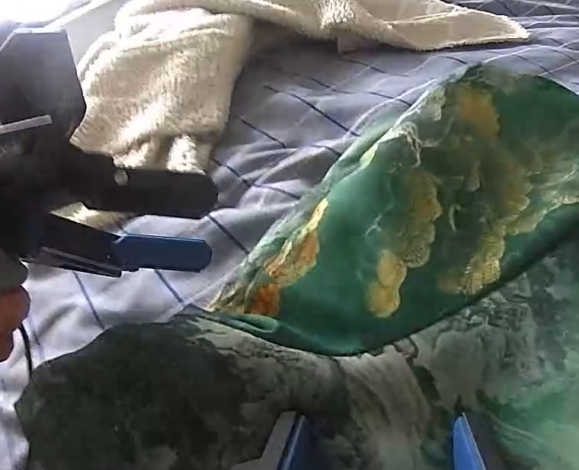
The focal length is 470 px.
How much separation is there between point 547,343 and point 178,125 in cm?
34.1

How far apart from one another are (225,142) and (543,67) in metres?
0.304

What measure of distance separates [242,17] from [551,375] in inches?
19.68

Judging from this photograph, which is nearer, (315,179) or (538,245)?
(538,245)

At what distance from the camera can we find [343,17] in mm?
479

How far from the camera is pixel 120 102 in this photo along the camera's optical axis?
0.447 metres

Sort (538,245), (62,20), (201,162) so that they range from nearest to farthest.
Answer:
(538,245), (201,162), (62,20)

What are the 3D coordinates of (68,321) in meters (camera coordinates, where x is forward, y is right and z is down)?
(0.274, -0.142, 0.050)

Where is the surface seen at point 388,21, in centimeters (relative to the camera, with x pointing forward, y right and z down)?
(47.7, 9.9, -23.8)

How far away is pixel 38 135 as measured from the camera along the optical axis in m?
0.142

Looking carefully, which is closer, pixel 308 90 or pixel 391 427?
pixel 391 427

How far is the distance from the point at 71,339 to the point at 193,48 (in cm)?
33.1

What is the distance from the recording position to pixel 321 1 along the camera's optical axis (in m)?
0.500

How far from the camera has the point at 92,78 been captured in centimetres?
47.5

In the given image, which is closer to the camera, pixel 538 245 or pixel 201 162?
pixel 538 245

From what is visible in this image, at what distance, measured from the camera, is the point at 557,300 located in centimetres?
18.3

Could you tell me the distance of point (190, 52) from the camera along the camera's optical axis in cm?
46.5

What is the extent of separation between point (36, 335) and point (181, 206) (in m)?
0.175

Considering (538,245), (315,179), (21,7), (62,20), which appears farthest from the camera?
(21,7)

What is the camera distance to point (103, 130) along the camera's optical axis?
436mm

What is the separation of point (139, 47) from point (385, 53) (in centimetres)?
26.1

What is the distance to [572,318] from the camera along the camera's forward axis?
176mm

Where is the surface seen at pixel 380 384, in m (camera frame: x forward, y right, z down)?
(0.173, 0.034, 0.057)
